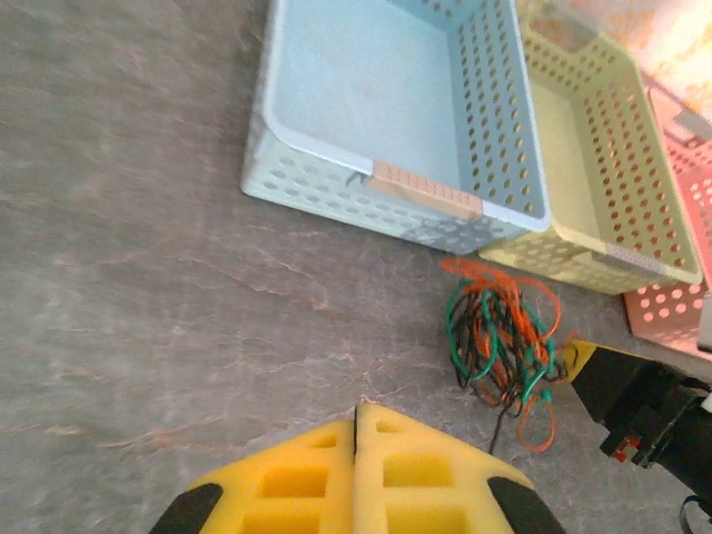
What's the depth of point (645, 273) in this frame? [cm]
36

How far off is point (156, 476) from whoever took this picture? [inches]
9

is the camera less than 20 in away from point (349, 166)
Yes

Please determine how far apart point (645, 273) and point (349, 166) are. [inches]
11

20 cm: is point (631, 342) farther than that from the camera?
Yes

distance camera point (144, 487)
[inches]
8

